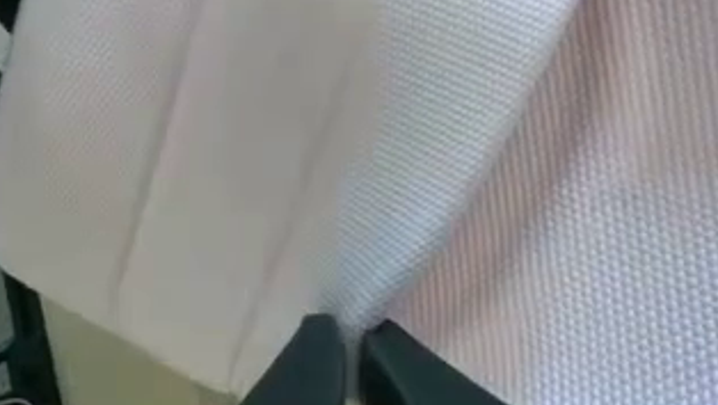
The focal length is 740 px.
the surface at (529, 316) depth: 11 centimeters.
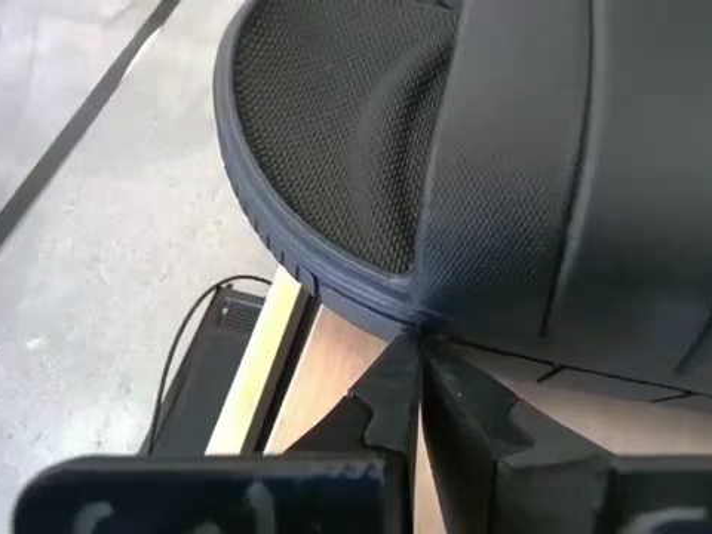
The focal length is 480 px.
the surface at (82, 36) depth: 189 centimeters.
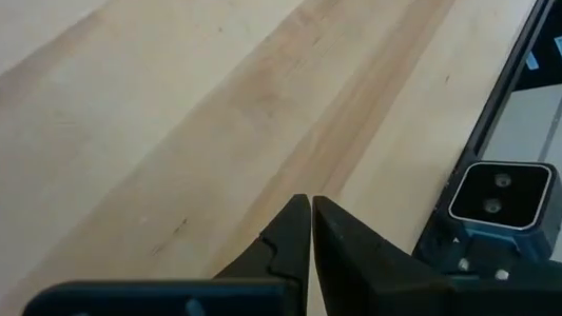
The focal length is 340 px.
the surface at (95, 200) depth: 12 centimeters.
